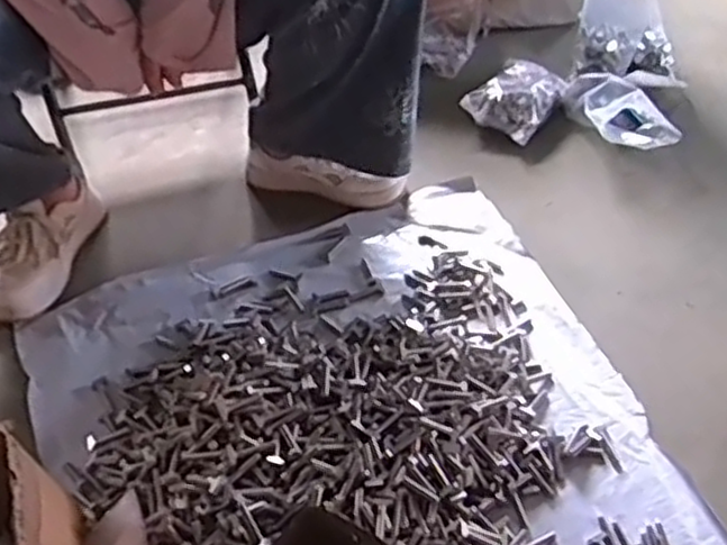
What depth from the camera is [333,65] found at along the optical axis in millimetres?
1070

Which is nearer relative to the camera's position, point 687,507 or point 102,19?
point 687,507

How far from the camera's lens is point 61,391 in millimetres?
1097

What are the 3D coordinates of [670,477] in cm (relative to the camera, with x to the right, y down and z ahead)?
(37.9, 25.2, 90.8)

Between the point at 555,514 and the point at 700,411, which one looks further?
the point at 700,411

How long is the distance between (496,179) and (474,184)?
1.58 inches

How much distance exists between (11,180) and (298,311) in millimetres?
403

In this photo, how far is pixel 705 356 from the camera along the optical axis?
3.392 feet

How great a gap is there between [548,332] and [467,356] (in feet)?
0.463

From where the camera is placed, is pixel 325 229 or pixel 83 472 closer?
pixel 83 472

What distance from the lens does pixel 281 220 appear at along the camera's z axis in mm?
1328

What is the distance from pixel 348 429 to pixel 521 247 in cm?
45.6

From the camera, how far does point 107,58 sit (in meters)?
1.054

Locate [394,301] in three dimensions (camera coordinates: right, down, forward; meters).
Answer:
(0.050, 0.045, 1.160)

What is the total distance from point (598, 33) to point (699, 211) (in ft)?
1.383

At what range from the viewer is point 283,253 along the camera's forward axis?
1.261 meters

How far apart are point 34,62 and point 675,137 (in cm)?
98.6

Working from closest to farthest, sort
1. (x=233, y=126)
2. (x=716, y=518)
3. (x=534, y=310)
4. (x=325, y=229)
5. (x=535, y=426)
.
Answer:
(x=716, y=518) → (x=535, y=426) → (x=534, y=310) → (x=325, y=229) → (x=233, y=126)

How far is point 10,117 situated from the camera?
3.577ft

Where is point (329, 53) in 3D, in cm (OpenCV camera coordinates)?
(-3.6, -27.7, 105.4)

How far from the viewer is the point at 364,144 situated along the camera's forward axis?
3.729 feet

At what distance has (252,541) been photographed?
823 millimetres

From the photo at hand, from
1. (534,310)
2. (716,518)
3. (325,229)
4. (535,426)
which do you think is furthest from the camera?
(325,229)
